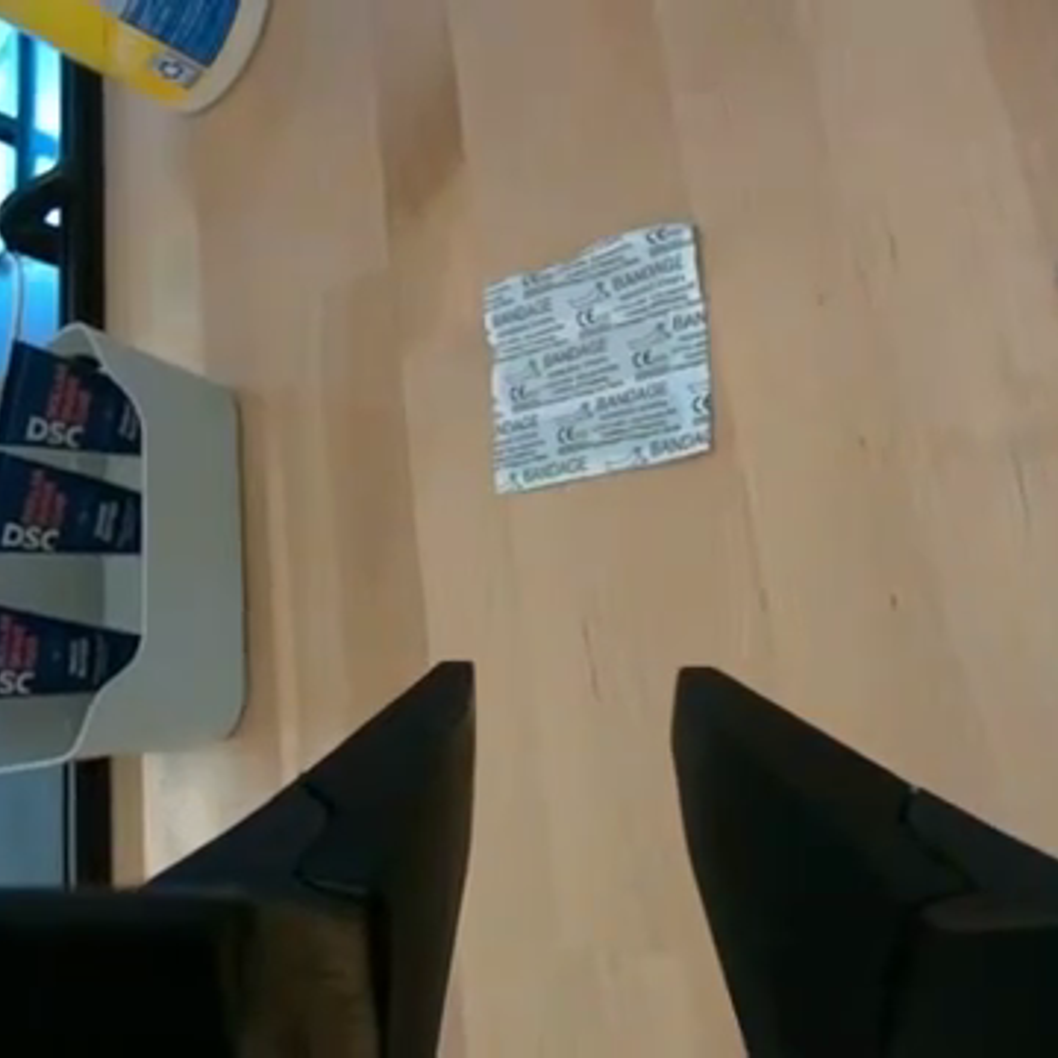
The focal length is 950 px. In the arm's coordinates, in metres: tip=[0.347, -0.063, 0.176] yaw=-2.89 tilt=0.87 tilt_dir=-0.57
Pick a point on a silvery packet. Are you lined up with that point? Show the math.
Silvery packet: pixel (598, 354)
Where the gripper would land if lowered straight down: (964, 742)
Gap right in the image ≈ -0.104 m
Gap up in the image ≈ 0.138 m
Image right, in the arm's axes = (cos(yaw), sin(yaw)) = (cos(-2.89), sin(-2.89)) = (-0.969, -0.249)
Image up, in the arm's axes = (-sin(yaw), cos(yaw)) = (0.249, -0.969)
Move = gap right · image right + gap up · image up = -0.104 · (-0.969, -0.249) + 0.138 · (0.249, -0.969) = (0.135, -0.108) m
Goal = tip + move = (0.347, -0.063) + (0.135, -0.108) = (0.482, -0.171) m
Length of the move = √(0.135² + (-0.108)²) = 0.173 m
Lined up (within 0.02 m)? 0.173 ≥ 0.02, so no
